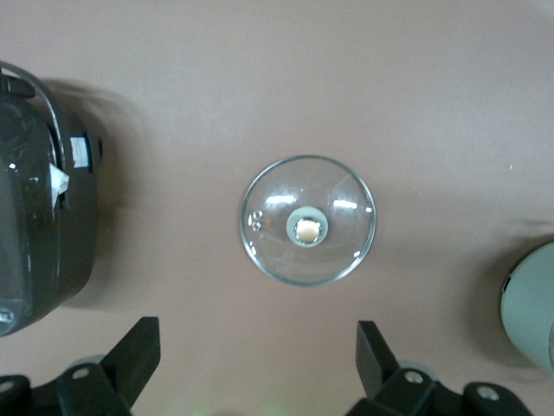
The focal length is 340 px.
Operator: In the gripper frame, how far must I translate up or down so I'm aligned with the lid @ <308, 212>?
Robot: 25 mm up
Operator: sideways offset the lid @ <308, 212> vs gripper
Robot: 58 mm right
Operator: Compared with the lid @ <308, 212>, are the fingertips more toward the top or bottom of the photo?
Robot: bottom
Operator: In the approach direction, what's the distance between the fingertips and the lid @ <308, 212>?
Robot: 402 mm
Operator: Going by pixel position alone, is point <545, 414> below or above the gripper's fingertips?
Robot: below
